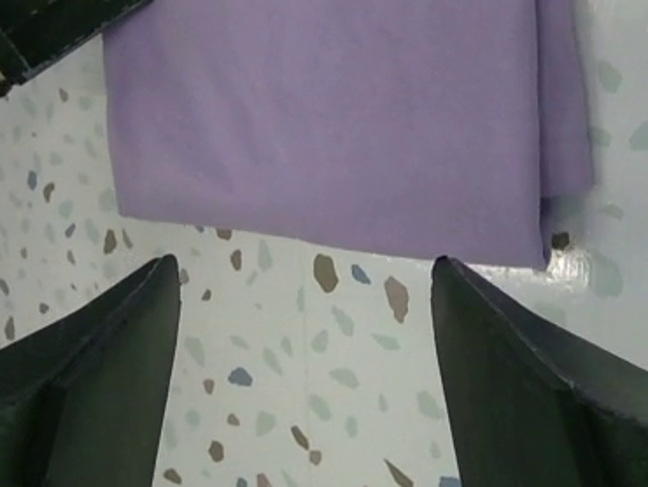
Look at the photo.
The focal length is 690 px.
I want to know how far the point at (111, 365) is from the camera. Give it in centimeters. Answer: 10.0
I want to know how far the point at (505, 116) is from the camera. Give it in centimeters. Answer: 24.9
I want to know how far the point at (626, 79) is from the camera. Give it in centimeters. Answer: 22.9
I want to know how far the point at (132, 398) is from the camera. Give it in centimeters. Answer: 11.2
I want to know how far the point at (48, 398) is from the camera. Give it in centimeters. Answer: 7.8
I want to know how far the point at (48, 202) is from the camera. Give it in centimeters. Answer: 48.1
